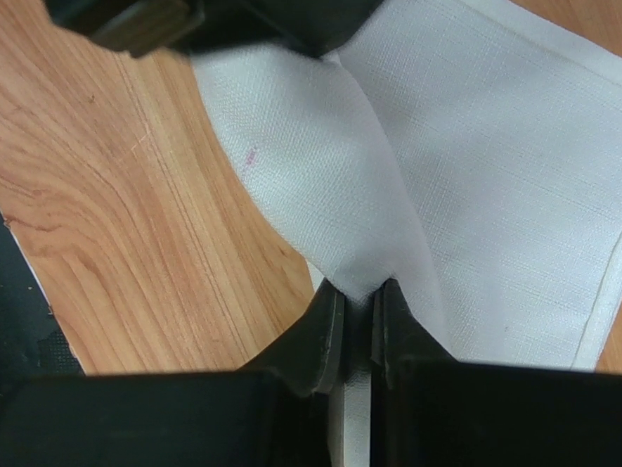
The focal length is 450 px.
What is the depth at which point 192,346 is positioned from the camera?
0.164 metres

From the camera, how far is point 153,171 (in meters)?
0.154

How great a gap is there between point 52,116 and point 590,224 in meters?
0.191

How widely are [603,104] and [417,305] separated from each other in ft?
0.338

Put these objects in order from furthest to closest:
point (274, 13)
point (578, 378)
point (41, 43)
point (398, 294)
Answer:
point (41, 43)
point (398, 294)
point (274, 13)
point (578, 378)

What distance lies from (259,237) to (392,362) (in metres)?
0.090

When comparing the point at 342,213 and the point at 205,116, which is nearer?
the point at 342,213

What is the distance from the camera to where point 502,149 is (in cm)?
15.8

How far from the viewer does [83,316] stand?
0.526 feet

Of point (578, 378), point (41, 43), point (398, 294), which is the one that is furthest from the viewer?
point (41, 43)

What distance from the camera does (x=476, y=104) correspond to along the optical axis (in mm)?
155

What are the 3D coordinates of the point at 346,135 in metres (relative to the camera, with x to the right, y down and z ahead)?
(0.010, -0.027, 0.126)

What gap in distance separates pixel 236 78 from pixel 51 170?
0.236 ft

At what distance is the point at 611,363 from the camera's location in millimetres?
173

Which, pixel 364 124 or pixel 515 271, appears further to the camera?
pixel 515 271

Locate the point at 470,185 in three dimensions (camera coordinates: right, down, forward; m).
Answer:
(0.058, -0.017, 0.159)

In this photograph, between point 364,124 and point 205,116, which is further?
point 205,116

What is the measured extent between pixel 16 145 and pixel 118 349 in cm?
7.3

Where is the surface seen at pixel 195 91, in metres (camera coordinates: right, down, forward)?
(-0.037, -0.046, 0.151)

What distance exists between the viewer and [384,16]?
0.492ft

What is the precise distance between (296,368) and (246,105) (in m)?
0.077

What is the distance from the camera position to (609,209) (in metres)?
0.163

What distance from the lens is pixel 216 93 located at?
0.427 feet
